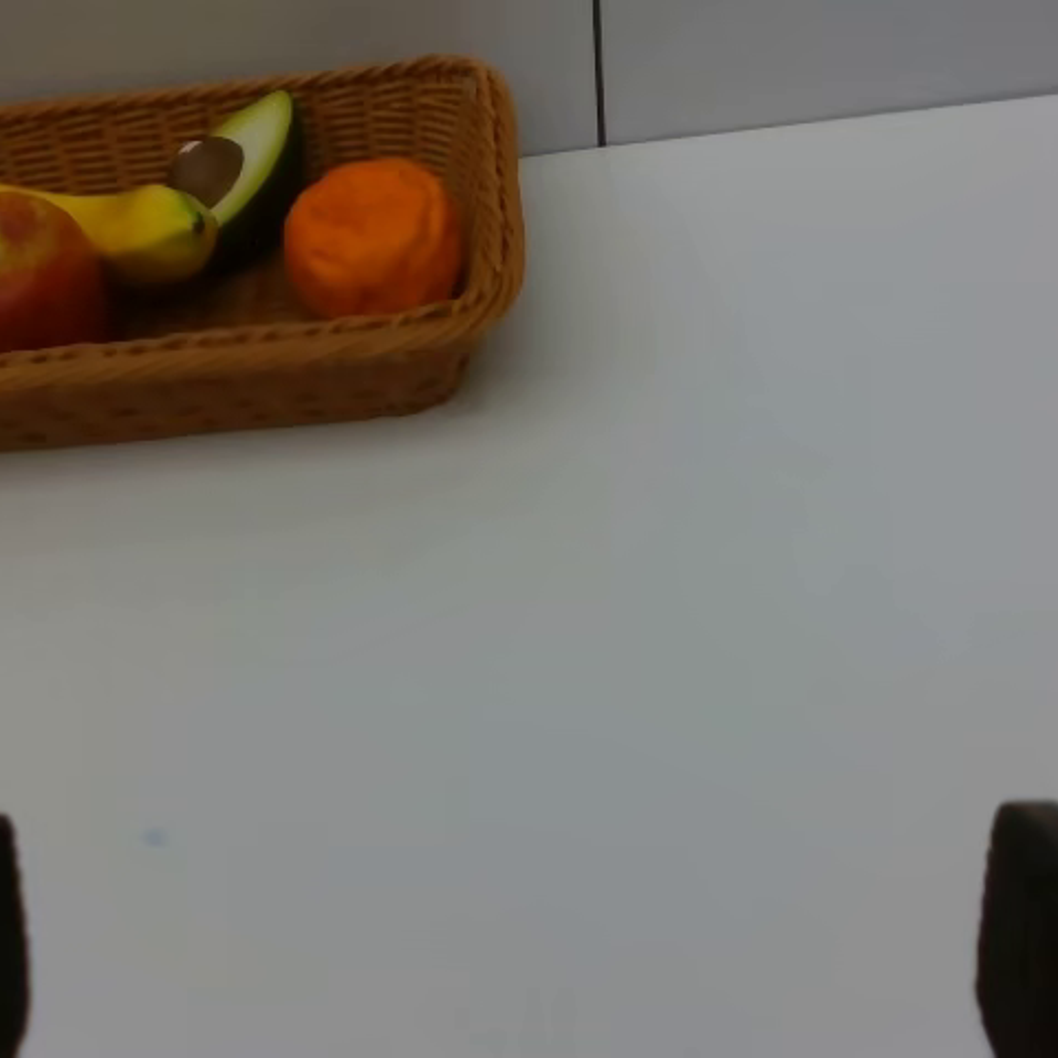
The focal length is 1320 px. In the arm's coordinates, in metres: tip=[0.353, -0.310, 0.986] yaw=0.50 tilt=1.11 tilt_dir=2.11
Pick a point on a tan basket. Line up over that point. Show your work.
Tan basket: at (159, 386)
Where the gripper would land: below the picture
Error right in the picture ~ -0.138 m
Error up in the picture ~ 0.321 m
Picture right, in the arm's axes = (cos(yaw), sin(yaw)) = (cos(0.50), sin(0.50)) = (0.878, 0.479)
Picture up, in the arm's axes = (-sin(yaw), cos(yaw)) = (-0.479, 0.878)
Move = error right * picture right + error up * picture up = -0.138 * (0.878, 0.479) + 0.321 * (-0.479, 0.878) = (-0.275, 0.216) m
Goal = tip + move = (0.353, -0.310) + (-0.275, 0.216) = (0.078, -0.094) m
Distance to move = sqrt((-0.275)**2 + 0.216**2) = 0.350 m
Lined up to begin with (within 0.02 m)? 0.350 >= 0.02, so no
